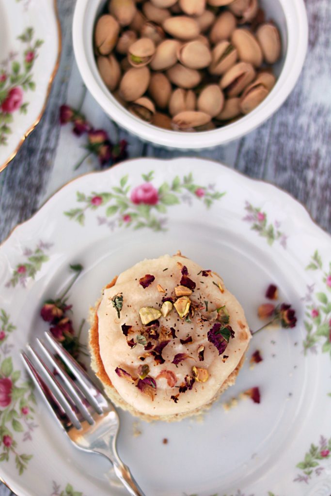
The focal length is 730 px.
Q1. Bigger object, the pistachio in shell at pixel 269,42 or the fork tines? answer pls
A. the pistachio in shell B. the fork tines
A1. B

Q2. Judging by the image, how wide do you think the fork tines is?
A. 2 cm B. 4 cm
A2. A

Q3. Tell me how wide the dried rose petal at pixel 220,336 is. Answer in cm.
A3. 1 cm

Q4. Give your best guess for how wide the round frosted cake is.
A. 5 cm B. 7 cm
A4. B

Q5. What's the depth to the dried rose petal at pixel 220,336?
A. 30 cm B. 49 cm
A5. A

